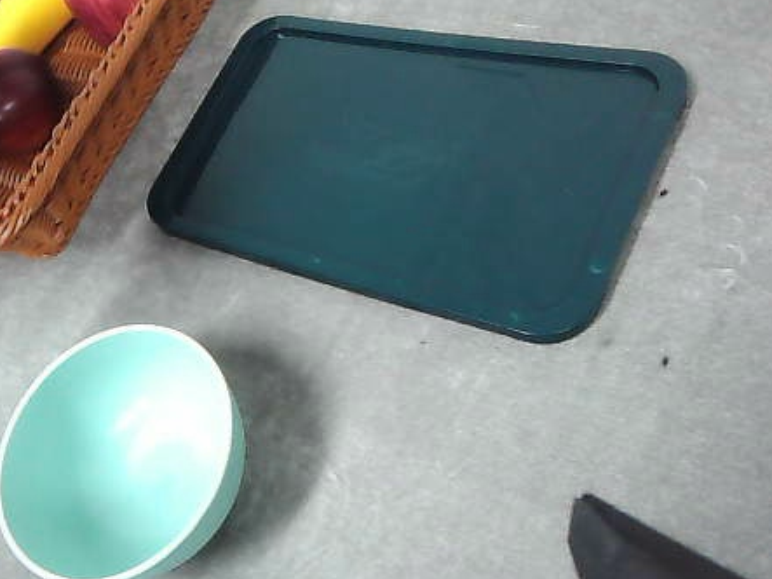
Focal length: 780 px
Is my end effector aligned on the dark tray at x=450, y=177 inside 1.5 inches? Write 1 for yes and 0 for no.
0
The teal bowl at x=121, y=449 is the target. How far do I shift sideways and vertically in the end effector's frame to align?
You'd move 3.2 inches left and 5.1 inches down.
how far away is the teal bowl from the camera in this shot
Its depth is about 15.8 inches.
